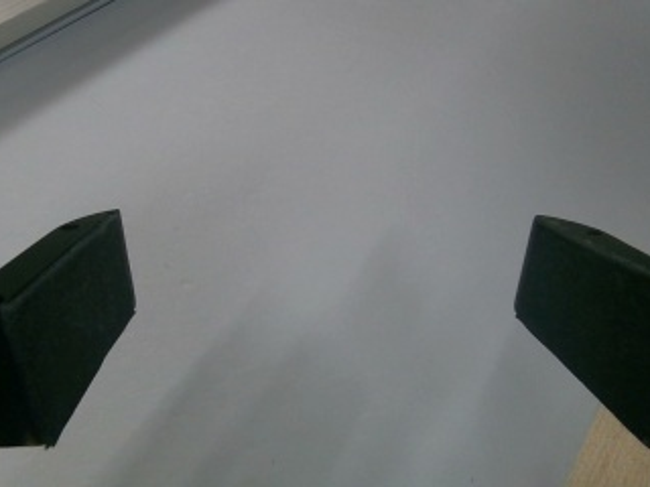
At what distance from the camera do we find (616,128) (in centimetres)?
20.2

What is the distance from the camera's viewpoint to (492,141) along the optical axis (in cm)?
19.1

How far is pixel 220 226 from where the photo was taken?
15.6cm

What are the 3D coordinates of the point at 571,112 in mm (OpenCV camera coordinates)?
(110, -59, 205)

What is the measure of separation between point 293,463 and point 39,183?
135mm

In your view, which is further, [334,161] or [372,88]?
[372,88]

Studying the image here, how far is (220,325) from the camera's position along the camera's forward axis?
137 millimetres

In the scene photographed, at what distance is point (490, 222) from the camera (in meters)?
0.168

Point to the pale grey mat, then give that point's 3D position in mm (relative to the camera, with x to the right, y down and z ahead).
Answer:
(321,183), at (-2, -23, 171)

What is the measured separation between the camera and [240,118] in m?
0.185

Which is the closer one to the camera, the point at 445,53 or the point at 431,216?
the point at 431,216

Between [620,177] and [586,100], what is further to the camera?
[586,100]

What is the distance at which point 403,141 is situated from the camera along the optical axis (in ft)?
0.611

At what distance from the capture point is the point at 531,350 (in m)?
0.143

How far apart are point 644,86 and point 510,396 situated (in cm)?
17.7

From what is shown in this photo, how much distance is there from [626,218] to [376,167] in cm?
9.7

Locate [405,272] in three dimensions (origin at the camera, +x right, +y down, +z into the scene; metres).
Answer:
(0.027, 0.010, 0.154)

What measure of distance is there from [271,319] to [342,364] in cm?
2.6
